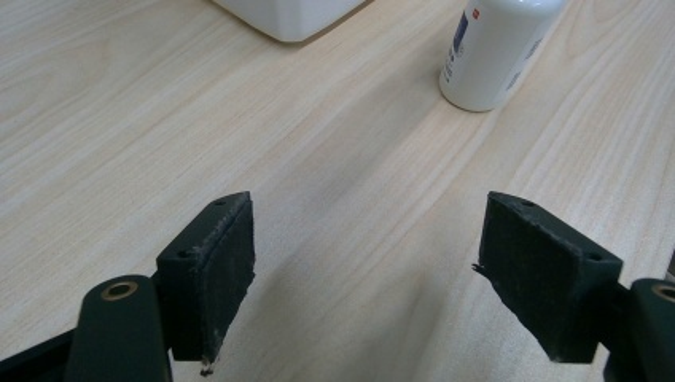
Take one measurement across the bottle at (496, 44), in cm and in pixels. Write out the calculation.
Real span ≈ 3.0 cm
Opposite edges: (460, 22), (526, 63)
Span in pixels = √((526 − 460)² + (63 − 22)²) = 78 px
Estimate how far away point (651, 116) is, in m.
0.16
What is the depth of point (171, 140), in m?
0.14
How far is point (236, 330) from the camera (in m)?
0.11
